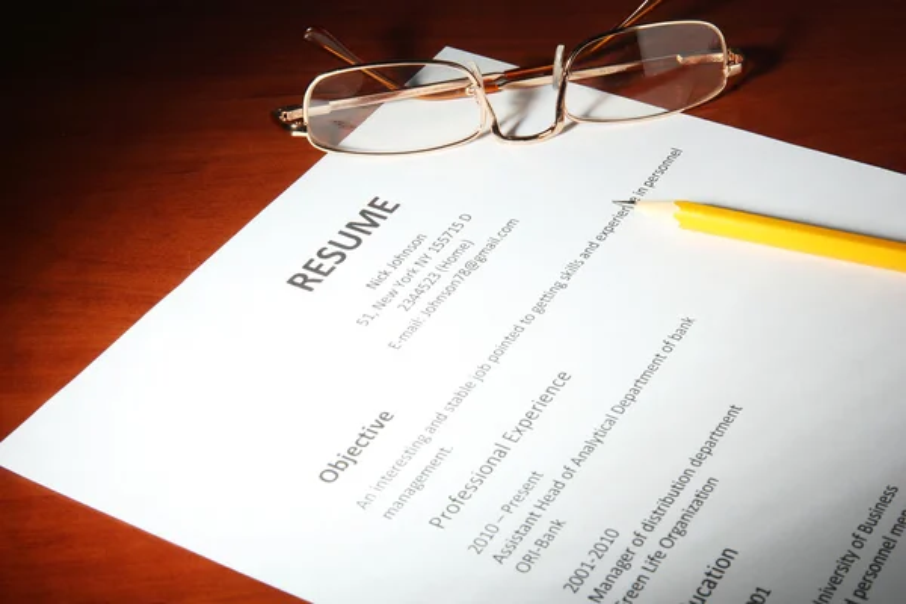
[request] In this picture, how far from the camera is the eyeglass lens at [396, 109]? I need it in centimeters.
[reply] 47.8 cm, roughly.
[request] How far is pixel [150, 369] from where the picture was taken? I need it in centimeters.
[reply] Maybe 42.0 cm.
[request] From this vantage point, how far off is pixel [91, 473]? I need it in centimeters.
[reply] Looks like 40.1 cm.
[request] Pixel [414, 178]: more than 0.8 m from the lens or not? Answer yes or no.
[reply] No
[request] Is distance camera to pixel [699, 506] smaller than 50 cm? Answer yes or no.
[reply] Yes
